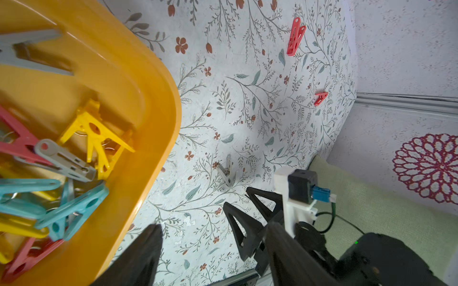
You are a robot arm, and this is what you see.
The fingertips would draw level with the grey clothespin @ 226,173 after a forward move of 7 in.
From the hand's current position, the grey clothespin @ 226,173 is to the right.
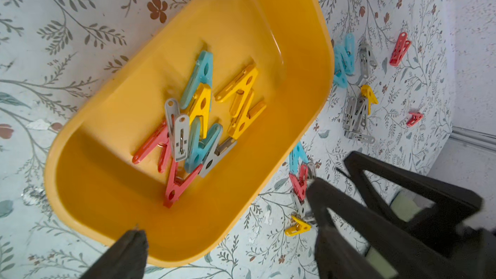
The fingertips would draw level with the clothespins @ 197,126 after a forward move of 5 in.
From the hand's current position, the clothespins @ 197,126 are to the left.
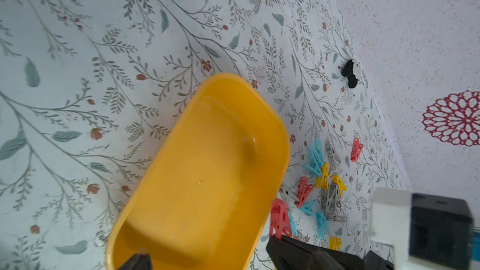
The fingertips would draw level with the loose clothespins @ 320,183 after a forward move of 12 in.
From the hand's current position, the loose clothespins @ 320,183 are to the right.
